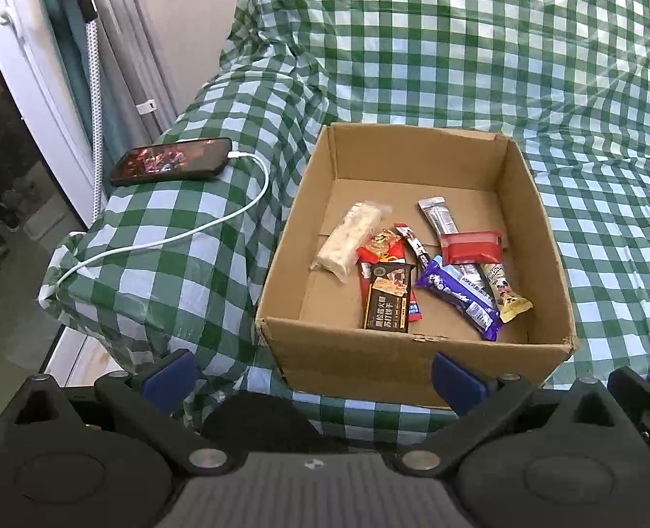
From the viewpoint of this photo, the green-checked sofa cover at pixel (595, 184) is five hundred forty-six millimetres away.
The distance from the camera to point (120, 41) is six hundred twelve millimetres.
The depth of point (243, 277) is four hundred eleven millimetres.
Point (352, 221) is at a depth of four hundred sixty-three millimetres.
